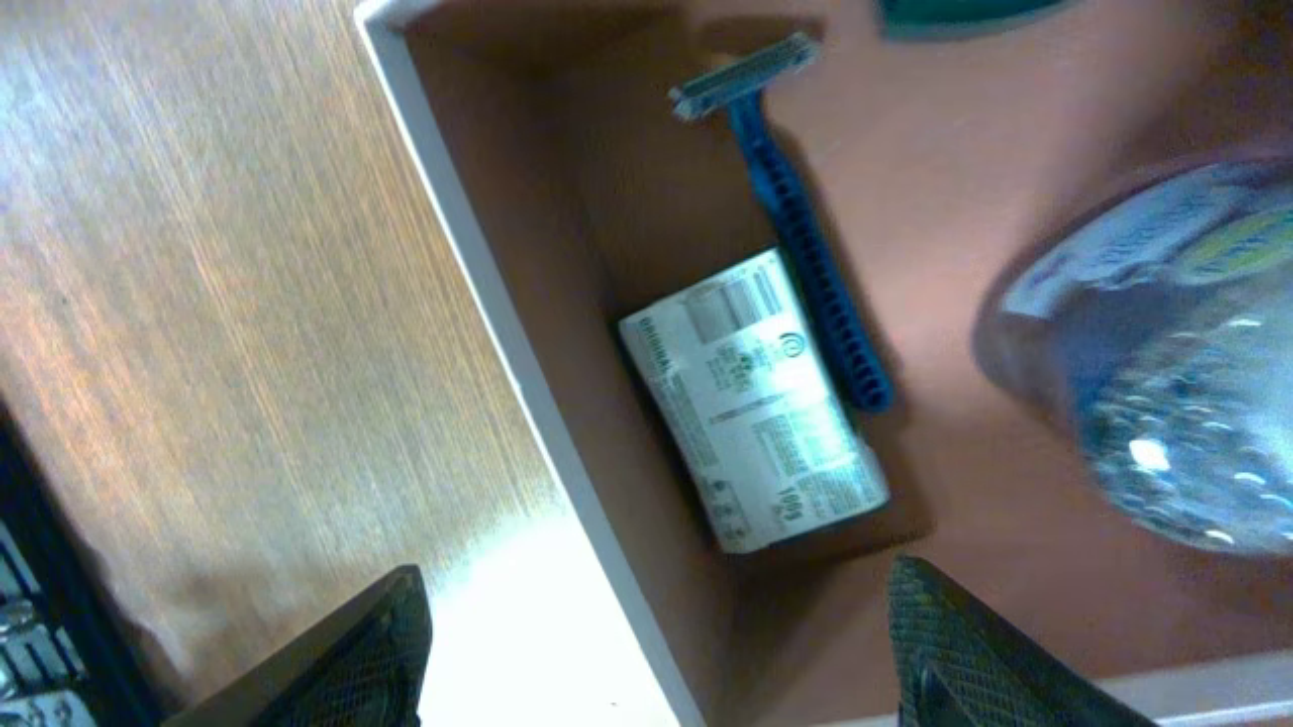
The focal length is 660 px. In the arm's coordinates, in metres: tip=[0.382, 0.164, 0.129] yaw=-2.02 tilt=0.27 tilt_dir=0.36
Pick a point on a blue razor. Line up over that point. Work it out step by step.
Blue razor: pixel (724, 89)
Spot straight below the gripper: (712, 390)
Gap right in the image ≈ -0.001 m
Gap up in the image ≈ 0.087 m
Image right, in the arm's axes = (cos(yaw), sin(yaw)) = (cos(-2.02), sin(-2.02)) = (-0.434, -0.901)
Image up, in the arm's axes = (-sin(yaw), cos(yaw)) = (0.901, -0.434)
Move = gap right × image right + gap up × image up = -0.001 × (-0.434, -0.901) + 0.087 × (0.901, -0.434) = (0.079, -0.037) m
Goal = tip + move = (0.382, 0.164) + (0.079, -0.037) = (0.461, 0.127) m
Distance to move = √(0.079² + (-0.037)²) = 0.087 m
Lined up before moving (within 0.02 m)? 0.087 ≥ 0.02, so no
